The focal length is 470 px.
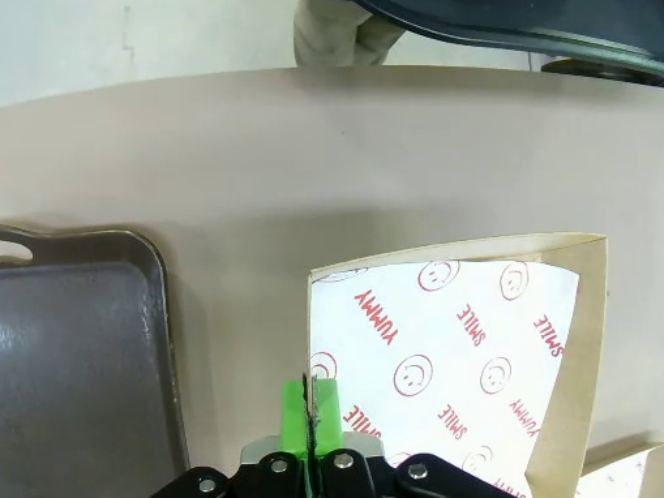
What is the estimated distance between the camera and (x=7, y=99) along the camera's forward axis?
1.049 m

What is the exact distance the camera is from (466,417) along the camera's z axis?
0.587 ft

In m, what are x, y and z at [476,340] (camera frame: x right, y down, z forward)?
(0.056, 0.035, 0.175)

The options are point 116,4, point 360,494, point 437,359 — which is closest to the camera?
point 360,494

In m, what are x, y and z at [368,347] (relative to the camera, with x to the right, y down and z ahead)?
(0.013, 0.034, 0.161)

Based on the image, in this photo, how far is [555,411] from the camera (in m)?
0.189

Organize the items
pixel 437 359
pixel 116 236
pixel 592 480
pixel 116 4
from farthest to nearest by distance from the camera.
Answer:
pixel 116 4
pixel 592 480
pixel 116 236
pixel 437 359

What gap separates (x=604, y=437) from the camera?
340mm

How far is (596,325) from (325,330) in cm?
11.9

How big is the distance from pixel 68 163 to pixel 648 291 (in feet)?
1.540

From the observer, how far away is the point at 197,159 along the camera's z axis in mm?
300

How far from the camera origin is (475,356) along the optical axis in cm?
17.6

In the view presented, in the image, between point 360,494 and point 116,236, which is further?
point 116,236

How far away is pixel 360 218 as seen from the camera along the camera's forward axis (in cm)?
31.2

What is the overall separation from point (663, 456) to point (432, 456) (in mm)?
422

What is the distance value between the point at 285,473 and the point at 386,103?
0.885ft

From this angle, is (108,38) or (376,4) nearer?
(376,4)

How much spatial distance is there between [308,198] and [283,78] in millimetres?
85

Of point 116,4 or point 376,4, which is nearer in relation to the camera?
point 376,4

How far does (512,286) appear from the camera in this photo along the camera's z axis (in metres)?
0.176

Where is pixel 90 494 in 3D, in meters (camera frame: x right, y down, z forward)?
(-0.180, 0.183, 0.287)

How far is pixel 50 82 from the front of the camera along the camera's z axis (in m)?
1.066

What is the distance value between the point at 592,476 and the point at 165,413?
353 mm
